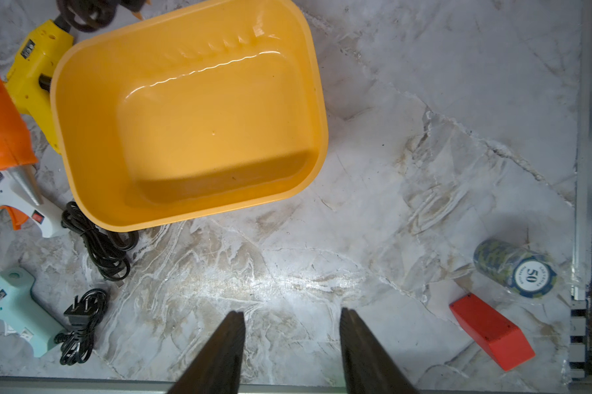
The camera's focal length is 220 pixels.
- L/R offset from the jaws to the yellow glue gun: 269 mm to the left.
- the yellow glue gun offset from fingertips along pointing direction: 221 mm.
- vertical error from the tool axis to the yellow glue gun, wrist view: 121 mm up.
